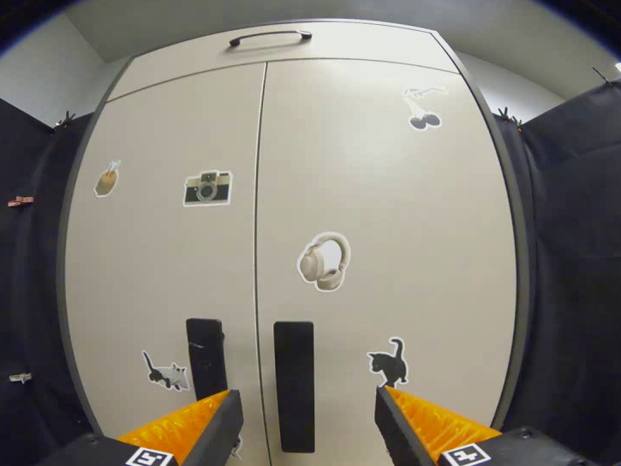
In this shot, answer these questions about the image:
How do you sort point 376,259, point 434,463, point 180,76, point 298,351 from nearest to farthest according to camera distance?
1. point 434,463
2. point 298,351
3. point 376,259
4. point 180,76

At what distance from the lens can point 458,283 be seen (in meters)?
0.23

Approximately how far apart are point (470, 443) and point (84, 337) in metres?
0.37

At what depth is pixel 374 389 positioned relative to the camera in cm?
21.1

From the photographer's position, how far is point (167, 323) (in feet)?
0.74

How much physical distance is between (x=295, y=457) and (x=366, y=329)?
0.605 ft

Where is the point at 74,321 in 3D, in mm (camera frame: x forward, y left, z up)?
(220, 282, -105)

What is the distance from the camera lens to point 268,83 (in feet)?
0.91

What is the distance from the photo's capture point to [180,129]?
0.879 ft

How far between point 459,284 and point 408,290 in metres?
0.05

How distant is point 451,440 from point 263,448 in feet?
0.77

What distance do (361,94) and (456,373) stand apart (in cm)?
34.9

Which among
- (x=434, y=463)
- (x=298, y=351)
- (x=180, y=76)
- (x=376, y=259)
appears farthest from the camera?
(x=180, y=76)

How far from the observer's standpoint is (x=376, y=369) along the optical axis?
0.705 ft

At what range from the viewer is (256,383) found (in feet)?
0.70

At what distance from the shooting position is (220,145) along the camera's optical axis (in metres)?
0.26

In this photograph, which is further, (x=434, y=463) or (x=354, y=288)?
(x=354, y=288)

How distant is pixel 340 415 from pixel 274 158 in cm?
28.9

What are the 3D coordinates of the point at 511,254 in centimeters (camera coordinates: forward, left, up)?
(23.0, -21.0, -1.7)

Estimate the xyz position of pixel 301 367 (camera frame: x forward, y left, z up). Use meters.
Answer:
(0.189, 0.007, -0.118)

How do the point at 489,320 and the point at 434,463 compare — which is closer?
the point at 434,463

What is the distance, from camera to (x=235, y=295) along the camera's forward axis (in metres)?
0.23

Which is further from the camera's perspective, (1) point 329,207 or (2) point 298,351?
(1) point 329,207
